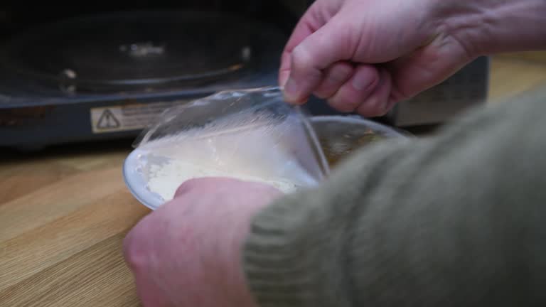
Along its longest axis, the bowl rim at (156, 200) measures 19.2 cm.
Along its longest axis, the warning label sticker measures 7.9 cm.
The distance separating the bowl rim at (156, 200) and the plastic film lid at (240, 134) is roughly 9.7 cm.
The distance from the camera to the bowl rim at (156, 200) is 52.0 cm.
